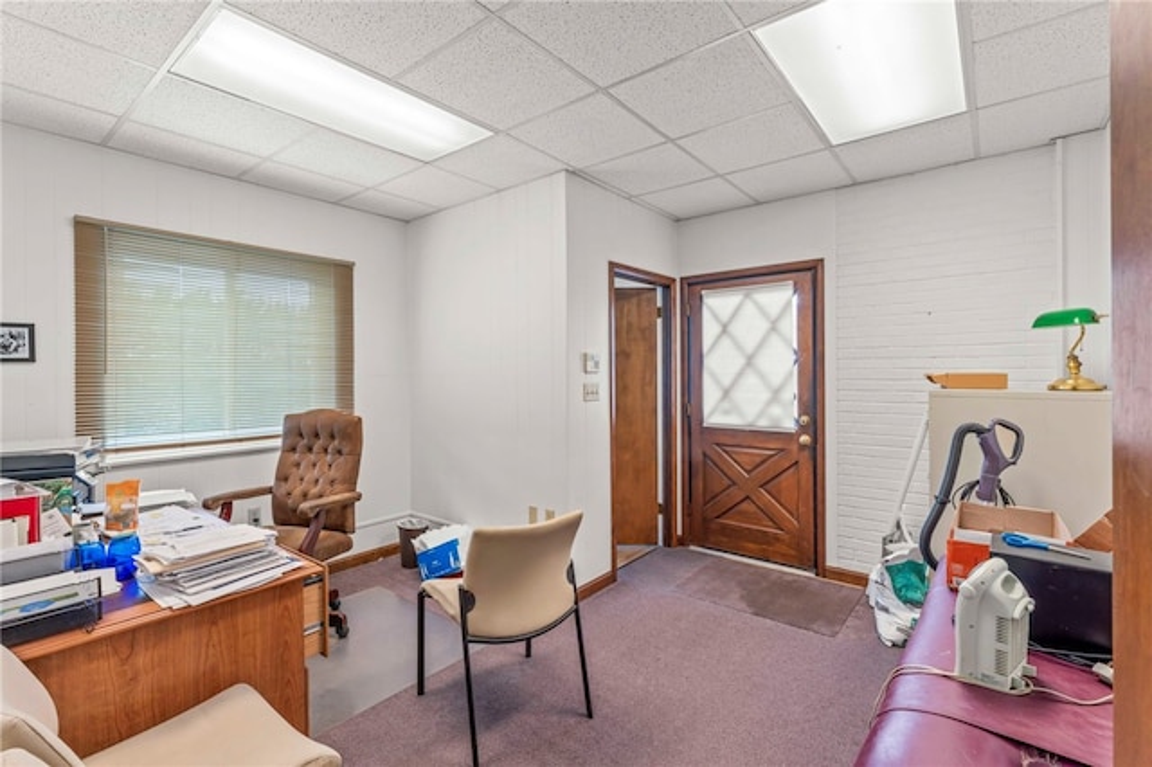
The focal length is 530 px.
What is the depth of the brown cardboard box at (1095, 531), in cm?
152.1
